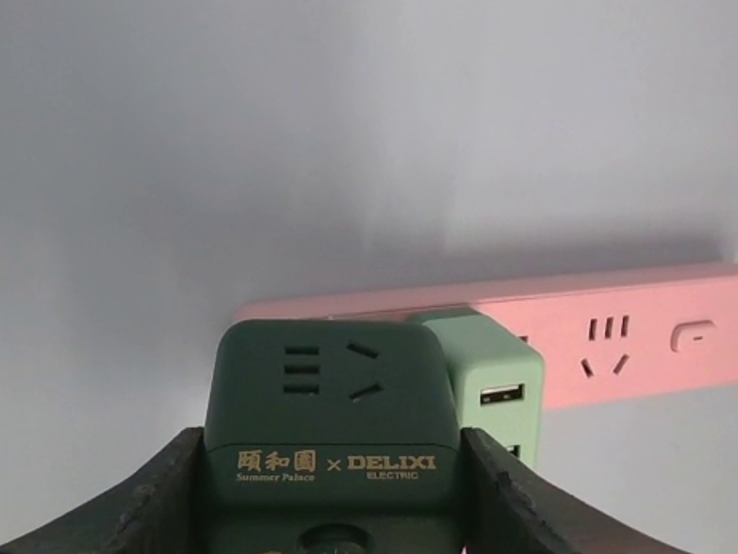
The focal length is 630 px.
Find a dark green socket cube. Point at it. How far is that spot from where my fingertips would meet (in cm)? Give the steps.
Where the fingertips would meet: at (338, 443), depth ≈ 14.9 cm
Dark green socket cube: at (332, 511), depth ≈ 11.7 cm
Ahead = object depth − fingertip depth = 11.7 − 14.9 = -3.2 cm
Right of the fingertips ≈ -0.1 cm
Down from the fingertips ≈ 0.9 cm
Total distance = √(ahead² + right² + down²) = √((-3.2)² + (-0.1)² + 0.9²) = 3.3 cm
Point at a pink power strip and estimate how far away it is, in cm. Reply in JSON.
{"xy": [663, 330], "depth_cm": 21.9}
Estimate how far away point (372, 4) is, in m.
0.188
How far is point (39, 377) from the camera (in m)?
0.204
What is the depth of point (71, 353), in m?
0.204
